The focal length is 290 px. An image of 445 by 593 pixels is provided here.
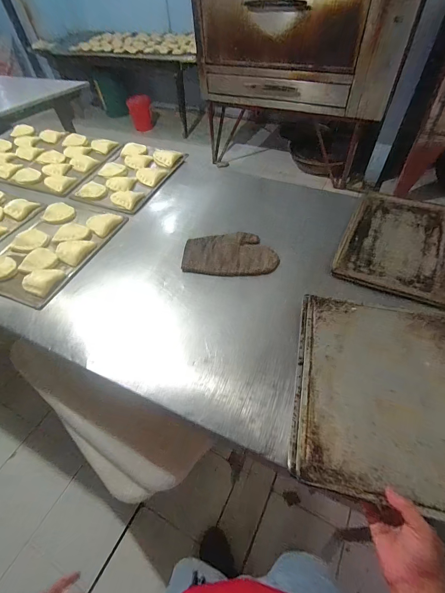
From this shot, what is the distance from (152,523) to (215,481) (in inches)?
11.62

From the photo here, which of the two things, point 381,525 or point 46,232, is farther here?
point 46,232

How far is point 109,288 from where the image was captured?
884 millimetres

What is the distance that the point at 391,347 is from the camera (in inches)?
24.89

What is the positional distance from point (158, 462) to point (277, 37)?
9.382 ft

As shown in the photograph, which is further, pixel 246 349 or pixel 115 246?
pixel 115 246

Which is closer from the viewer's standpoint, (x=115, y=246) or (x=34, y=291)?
(x=34, y=291)

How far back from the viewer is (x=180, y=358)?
2.393 feet

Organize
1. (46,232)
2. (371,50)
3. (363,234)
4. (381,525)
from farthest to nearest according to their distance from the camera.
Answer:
(371,50) → (46,232) → (363,234) → (381,525)

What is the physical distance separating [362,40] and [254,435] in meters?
2.542

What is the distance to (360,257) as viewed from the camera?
2.965ft

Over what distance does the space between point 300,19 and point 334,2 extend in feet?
0.799

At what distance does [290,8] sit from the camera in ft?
6.619

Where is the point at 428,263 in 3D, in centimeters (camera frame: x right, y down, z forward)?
(60.9, -9.8, 86.4)

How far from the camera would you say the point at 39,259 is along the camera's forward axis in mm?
966

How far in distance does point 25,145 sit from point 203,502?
190.7 cm

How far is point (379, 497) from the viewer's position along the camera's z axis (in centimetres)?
41.4

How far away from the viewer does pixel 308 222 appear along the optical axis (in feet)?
3.416

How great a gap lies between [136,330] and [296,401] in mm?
464

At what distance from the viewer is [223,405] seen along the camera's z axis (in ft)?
2.122

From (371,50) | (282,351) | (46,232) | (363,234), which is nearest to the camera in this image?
(282,351)

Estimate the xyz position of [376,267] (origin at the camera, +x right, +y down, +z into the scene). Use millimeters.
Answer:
(463, -87, 874)

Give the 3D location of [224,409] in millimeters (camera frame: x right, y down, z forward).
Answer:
(4, 250, 641)
